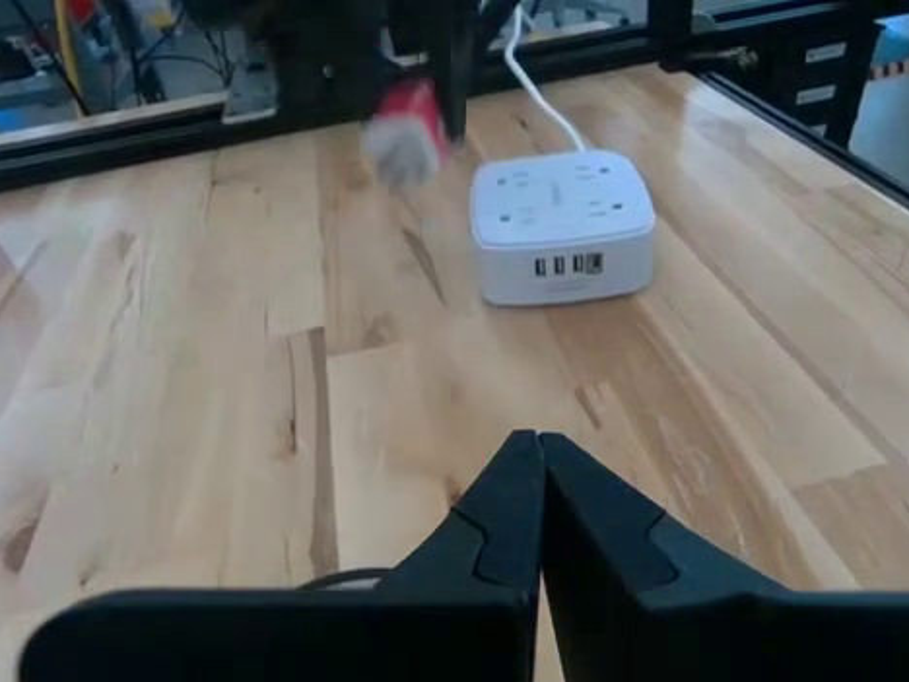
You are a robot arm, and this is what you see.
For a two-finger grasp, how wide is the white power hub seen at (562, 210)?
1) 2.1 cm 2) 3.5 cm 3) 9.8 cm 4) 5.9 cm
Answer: 3)
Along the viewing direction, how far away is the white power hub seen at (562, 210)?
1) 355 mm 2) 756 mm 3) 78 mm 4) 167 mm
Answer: 1)
